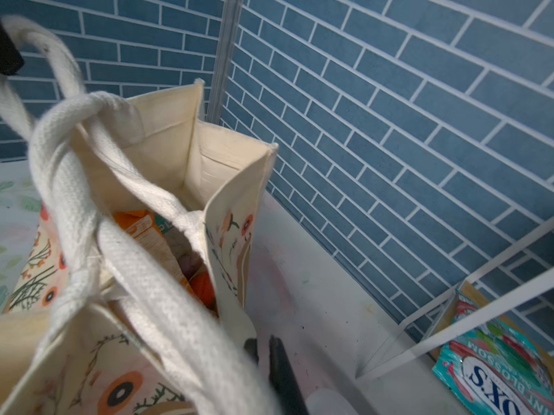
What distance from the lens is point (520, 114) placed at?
361 millimetres

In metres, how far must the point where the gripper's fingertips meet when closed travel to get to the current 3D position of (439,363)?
0.282

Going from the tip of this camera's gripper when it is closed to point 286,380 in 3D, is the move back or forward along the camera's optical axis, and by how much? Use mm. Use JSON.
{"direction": "back", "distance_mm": 23}

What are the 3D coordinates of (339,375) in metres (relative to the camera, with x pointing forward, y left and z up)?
(0.398, -0.105, -0.269)

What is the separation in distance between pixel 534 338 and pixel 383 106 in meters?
0.448

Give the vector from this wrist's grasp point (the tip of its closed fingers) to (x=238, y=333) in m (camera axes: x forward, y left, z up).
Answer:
(0.019, 0.011, -0.003)

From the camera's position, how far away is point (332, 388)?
379 mm

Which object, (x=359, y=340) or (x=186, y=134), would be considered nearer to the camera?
(x=186, y=134)

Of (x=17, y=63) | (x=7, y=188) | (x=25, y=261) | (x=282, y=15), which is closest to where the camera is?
(x=17, y=63)

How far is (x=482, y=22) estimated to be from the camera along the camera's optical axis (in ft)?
1.193

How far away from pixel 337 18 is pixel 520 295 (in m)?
0.506

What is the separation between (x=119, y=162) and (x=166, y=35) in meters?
0.589

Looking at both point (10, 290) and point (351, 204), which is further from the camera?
point (351, 204)

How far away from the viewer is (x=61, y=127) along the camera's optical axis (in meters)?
0.106

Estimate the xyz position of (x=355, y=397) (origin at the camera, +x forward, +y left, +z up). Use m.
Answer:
(0.383, -0.127, -0.294)

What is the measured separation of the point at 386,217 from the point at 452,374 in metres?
0.295

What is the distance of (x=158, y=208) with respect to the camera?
13.1 centimetres

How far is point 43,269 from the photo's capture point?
17.6 cm

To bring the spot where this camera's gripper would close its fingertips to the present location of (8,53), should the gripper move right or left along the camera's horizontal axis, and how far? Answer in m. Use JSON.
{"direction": "left", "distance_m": 0.157}

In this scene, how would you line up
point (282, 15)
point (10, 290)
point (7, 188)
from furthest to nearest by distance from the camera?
point (282, 15)
point (7, 188)
point (10, 290)

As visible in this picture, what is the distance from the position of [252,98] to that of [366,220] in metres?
0.439

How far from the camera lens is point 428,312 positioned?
19.73 inches

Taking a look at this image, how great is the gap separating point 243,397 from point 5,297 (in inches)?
17.48

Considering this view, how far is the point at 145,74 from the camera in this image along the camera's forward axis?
0.577 m

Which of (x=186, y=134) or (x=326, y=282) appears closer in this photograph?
(x=186, y=134)

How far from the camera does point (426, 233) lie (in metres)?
0.473

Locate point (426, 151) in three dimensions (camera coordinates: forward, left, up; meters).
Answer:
(0.442, -0.264, 0.092)
